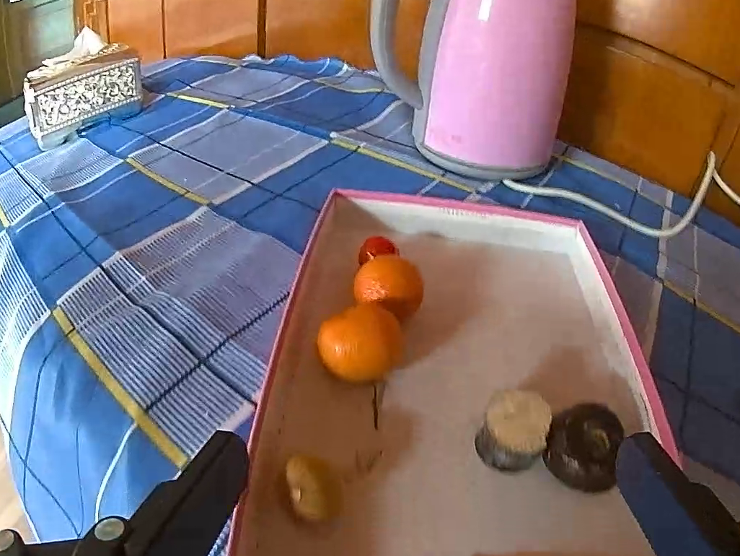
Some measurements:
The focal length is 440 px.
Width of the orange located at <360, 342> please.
Maybe 0.041 meters.
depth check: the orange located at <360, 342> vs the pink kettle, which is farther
The pink kettle lies farther out.
